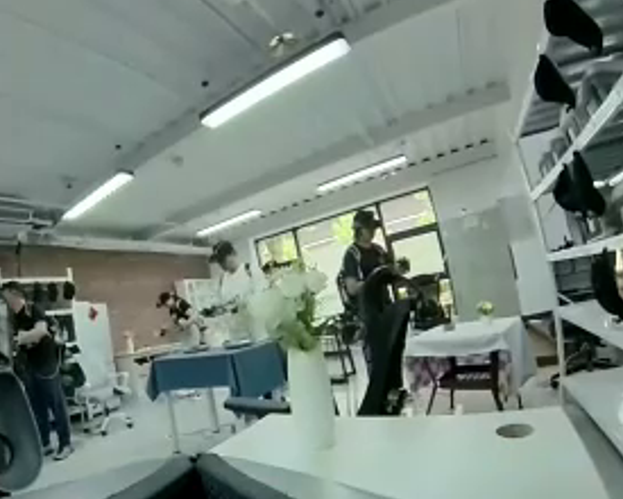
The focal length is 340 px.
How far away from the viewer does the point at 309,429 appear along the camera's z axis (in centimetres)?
55.1

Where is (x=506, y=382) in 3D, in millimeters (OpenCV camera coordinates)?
(1197, 739, 1971)

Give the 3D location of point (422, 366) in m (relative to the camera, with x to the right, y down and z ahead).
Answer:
(0.778, 0.764, 2.328)

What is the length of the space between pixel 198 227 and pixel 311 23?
3.075 meters

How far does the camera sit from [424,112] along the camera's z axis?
4.005m

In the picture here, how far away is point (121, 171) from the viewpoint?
2872mm

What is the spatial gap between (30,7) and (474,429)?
255.0 cm

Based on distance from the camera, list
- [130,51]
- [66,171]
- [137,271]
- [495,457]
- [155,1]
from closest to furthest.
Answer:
[495,457], [155,1], [130,51], [66,171], [137,271]

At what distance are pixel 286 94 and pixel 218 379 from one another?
2508 mm

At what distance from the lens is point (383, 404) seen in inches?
40.61

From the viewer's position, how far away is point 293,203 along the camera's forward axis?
4843 mm

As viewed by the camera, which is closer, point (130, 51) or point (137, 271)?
point (130, 51)

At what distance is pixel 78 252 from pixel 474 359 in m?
4.647

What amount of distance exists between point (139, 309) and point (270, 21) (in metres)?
3.987

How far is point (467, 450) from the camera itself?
472 mm

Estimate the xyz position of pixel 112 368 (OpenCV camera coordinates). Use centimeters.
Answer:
(-243.3, 149.8, 361.5)

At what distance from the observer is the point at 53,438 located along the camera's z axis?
2.183 meters

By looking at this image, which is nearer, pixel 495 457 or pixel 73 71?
pixel 495 457

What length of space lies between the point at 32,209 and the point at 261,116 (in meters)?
2.934

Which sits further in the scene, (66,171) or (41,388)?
(66,171)

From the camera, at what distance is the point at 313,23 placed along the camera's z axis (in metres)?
2.339

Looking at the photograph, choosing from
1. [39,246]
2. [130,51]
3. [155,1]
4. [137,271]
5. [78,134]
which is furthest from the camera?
[137,271]

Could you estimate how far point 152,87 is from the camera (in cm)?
241.0
